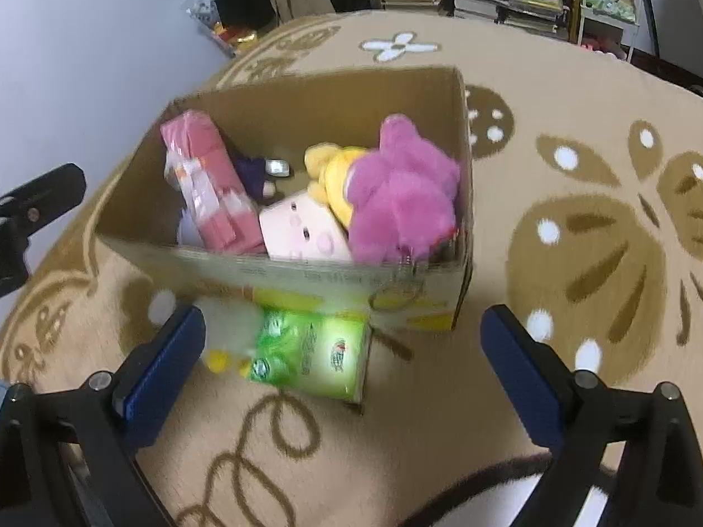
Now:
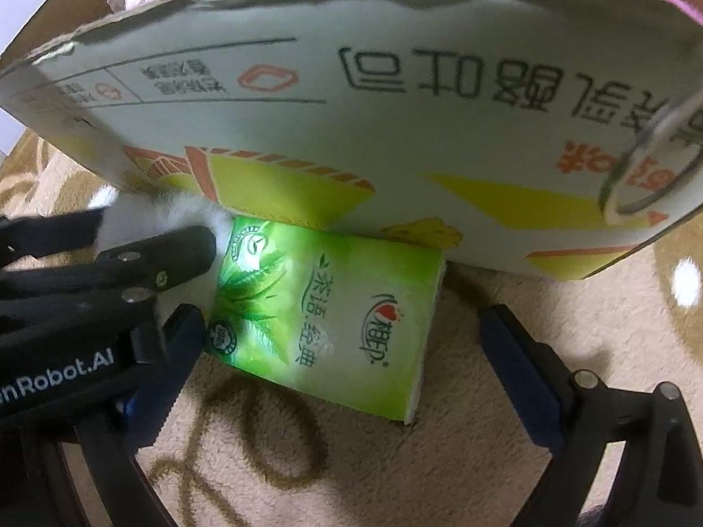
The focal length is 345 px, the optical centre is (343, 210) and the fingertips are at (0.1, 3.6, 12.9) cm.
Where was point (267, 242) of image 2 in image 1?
[283, 320]
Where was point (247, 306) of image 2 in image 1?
[274, 350]
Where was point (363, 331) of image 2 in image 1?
[331, 356]
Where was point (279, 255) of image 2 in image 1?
[290, 326]
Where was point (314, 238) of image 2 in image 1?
[306, 317]
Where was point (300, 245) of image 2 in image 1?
[300, 321]
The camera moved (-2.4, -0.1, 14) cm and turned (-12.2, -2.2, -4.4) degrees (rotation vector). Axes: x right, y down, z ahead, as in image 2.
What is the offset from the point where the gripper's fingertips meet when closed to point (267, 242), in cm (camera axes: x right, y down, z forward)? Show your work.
Match in image 1: (283, 320)
Lens distortion: too large to triangulate
Estimated depth ≈ 11.4 cm
Right of the camera = (x - centre x) · depth / focal length = (267 - 343) · 11.4 / 345 = -2.5 cm
Down from the camera = (y - centre y) · depth / focal length = (242 - 210) · 11.4 / 345 = 1.1 cm
Offset = (right, down, depth) - fingertips = (-2.5, 1.1, 11.4) - (0.1, 3.6, 12.9) = (-2.6, -2.5, -1.5) cm
If I closed now, would that point be between the fingertips? no
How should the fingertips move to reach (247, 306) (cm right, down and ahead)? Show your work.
Match in image 1: (274, 350)
Lens distortion: too large to triangulate
Estimated depth ≈ 11.0 cm
Right of the camera ≈ -3.2 cm
Down from the camera ≈ 3.2 cm
Offset = (right, down, depth) - fingertips = (-3.2, 3.2, 11.0) - (0.1, 3.6, 12.9) = (-3.3, -0.4, -1.9) cm
If I closed now, would that point be between the fingertips? maybe
